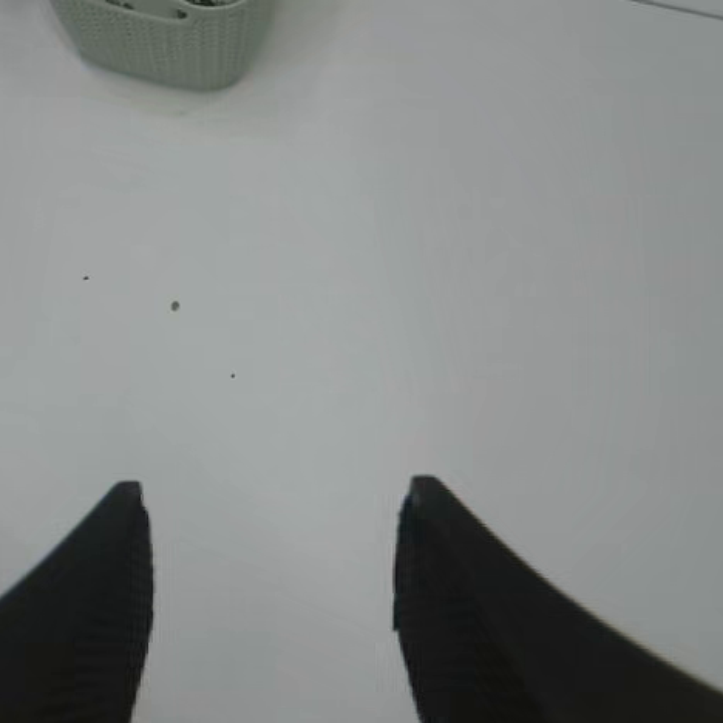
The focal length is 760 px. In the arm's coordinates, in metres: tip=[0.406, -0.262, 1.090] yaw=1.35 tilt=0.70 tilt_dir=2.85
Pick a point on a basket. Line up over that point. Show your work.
Basket: pixel (198, 45)
Where the gripper would land: (226, 539)
Gap right in the image: about -0.021 m
Gap up in the image: about 0.301 m
Image right, in the arm's axes = (cos(yaw), sin(yaw)) = (cos(1.35), sin(1.35)) = (0.219, 0.976)
Image up, in the arm's axes = (-sin(yaw), cos(yaw)) = (-0.976, 0.219)
Move = gap right * image right + gap up * image up = -0.021 * (0.219, 0.976) + 0.301 * (-0.976, 0.219) = (-0.298, 0.045) m
New position = tip + move = (0.406, -0.262) + (-0.298, 0.045) = (0.108, -0.217) m
Distance to move = sqrt((-0.298)^2 + 0.045^2) = 0.301 m
Lined up before the move (within 0.02 m)? 0.301 >= 0.02, so no
